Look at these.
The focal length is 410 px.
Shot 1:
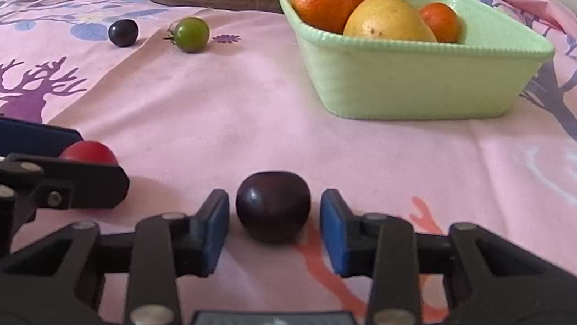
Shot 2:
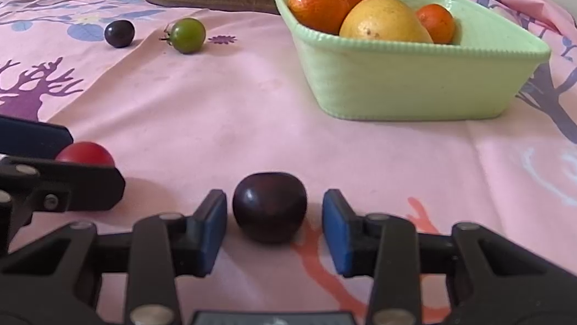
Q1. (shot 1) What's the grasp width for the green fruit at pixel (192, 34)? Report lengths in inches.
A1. 1.1 inches

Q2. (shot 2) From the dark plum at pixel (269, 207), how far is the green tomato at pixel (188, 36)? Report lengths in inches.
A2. 7.8 inches

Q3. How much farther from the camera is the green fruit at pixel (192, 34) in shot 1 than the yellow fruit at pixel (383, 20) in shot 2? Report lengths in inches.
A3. 3.6 inches

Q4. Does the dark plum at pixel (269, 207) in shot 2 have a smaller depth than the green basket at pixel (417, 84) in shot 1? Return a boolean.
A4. true

